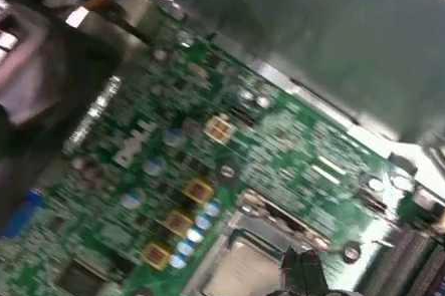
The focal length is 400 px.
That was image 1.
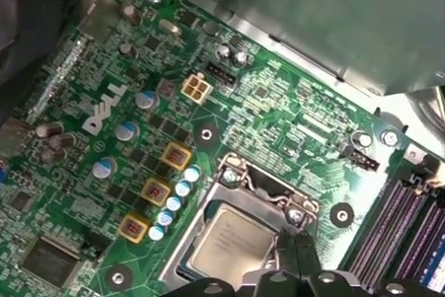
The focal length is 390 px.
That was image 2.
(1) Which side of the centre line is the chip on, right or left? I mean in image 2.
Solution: left
